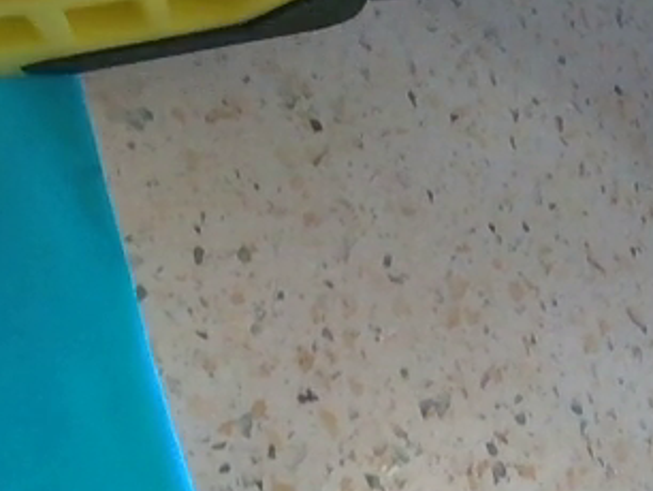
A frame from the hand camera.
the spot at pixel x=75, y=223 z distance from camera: 4 in
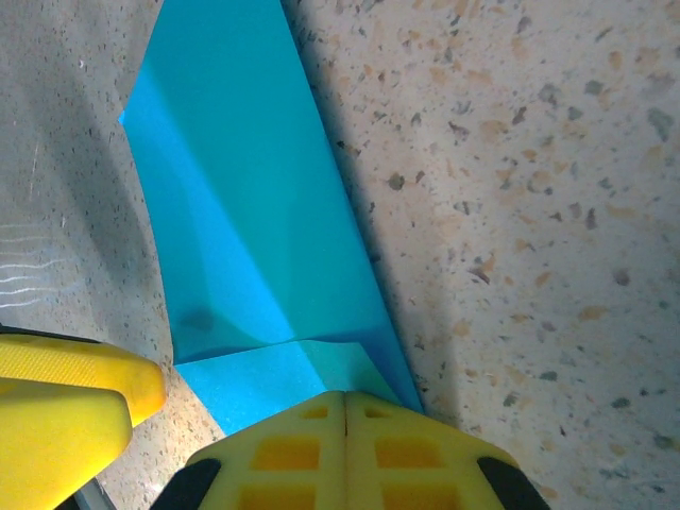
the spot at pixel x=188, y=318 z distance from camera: 6 in
